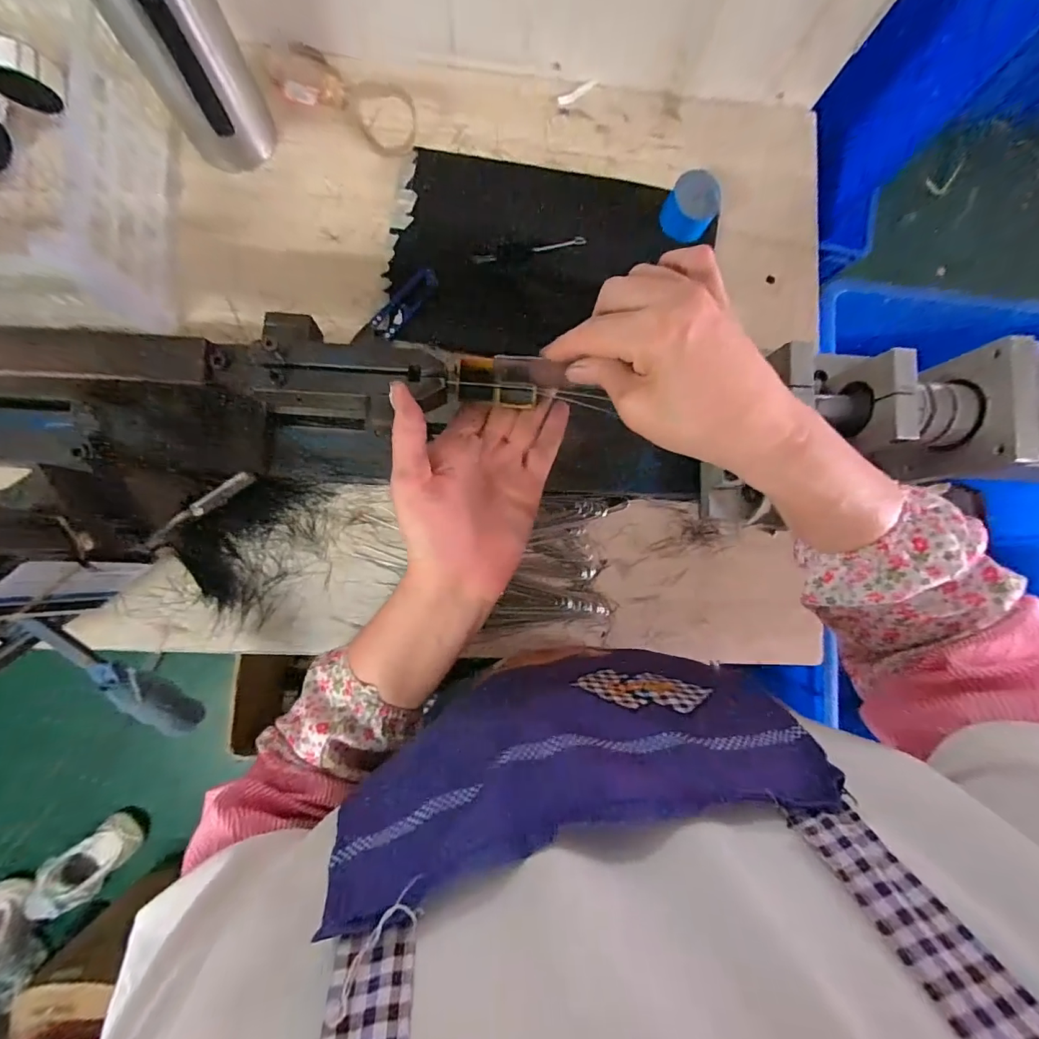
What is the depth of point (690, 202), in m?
0.439
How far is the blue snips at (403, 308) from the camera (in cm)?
44.8
